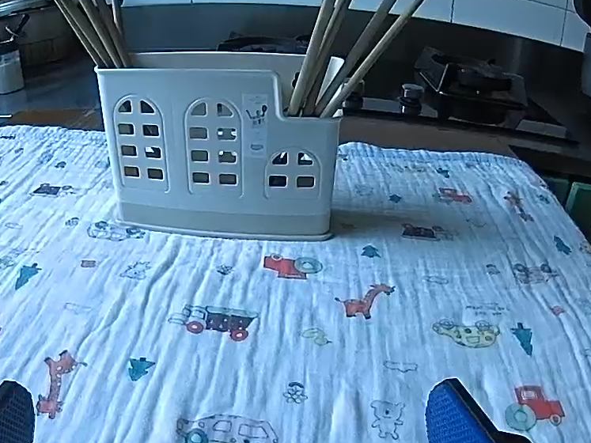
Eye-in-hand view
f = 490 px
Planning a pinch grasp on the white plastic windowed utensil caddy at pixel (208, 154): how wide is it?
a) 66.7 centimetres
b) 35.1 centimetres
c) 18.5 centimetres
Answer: c
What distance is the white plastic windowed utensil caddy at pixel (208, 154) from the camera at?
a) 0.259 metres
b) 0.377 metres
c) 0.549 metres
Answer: b
